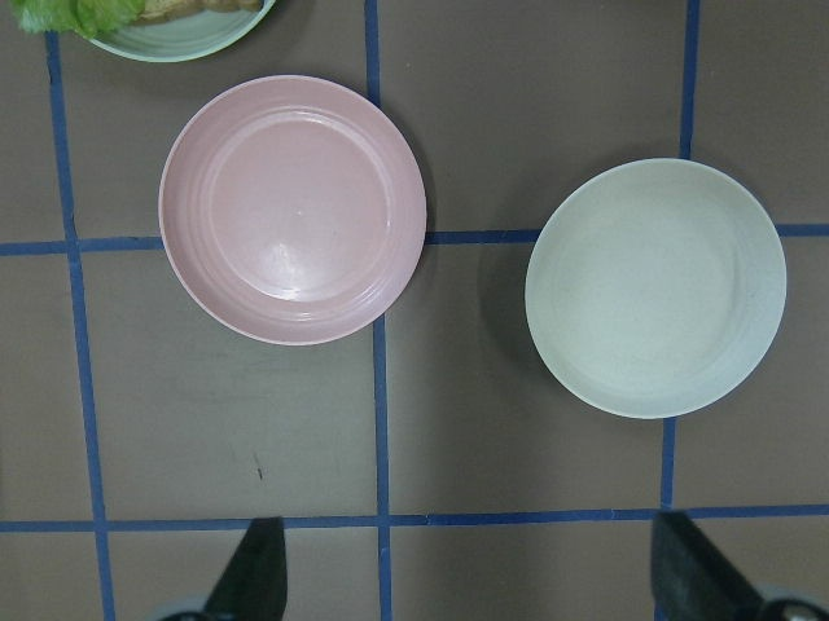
breadth of the pale pink plate @ x=292, y=199: 20.1 centimeters
the pale pink plate @ x=292, y=199 distance from lens: 47.2 centimeters
